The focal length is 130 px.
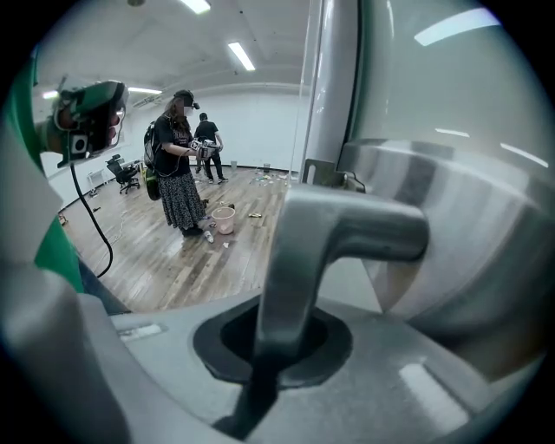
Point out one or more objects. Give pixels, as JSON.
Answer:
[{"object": "lever handle", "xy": [347, 230]}]

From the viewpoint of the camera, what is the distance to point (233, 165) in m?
3.750

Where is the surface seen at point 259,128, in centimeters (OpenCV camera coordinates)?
(-59.5, -277.8, 340.3)

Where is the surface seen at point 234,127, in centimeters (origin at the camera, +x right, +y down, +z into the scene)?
(-137.5, -289.6, 337.0)

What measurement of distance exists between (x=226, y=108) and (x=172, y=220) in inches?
156.05

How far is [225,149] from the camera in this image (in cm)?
372.0

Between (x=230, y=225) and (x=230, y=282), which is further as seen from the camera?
(x=230, y=225)

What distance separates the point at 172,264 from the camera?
3.368 feet

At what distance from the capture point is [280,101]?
117.70 inches

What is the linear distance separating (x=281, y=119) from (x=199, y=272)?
416.0 centimetres

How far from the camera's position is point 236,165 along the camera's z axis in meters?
3.889

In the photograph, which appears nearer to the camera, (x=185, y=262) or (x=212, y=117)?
(x=185, y=262)

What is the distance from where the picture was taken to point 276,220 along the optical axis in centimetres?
175.5

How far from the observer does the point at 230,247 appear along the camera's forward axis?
4.245ft

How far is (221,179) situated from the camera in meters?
2.853

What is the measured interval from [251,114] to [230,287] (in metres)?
4.333

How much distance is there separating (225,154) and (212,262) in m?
3.881

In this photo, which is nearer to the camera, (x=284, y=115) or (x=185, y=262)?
(x=185, y=262)
